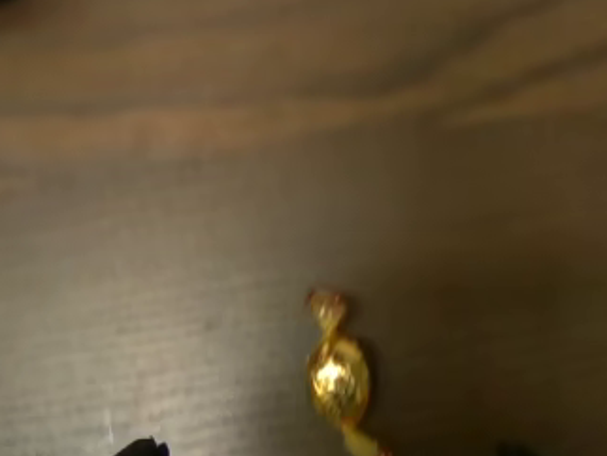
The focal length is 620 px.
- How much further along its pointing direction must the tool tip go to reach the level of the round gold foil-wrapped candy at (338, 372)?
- 0.074 metres
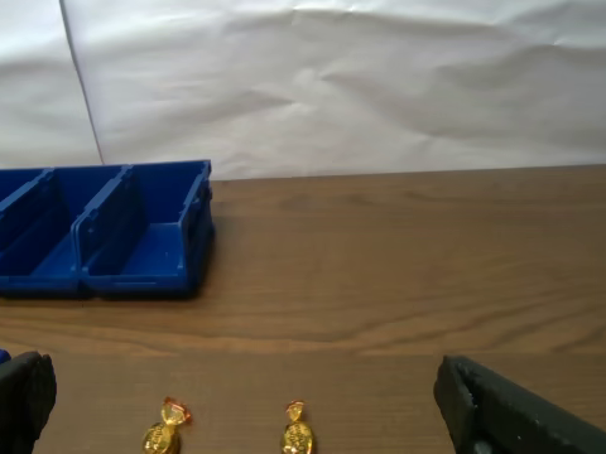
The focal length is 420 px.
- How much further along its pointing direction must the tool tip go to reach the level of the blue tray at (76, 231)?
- 0.245 metres
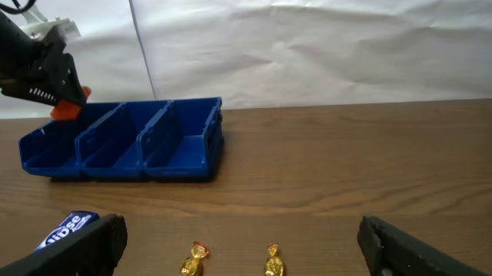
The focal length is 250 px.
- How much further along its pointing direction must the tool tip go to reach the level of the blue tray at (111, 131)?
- 0.321 metres
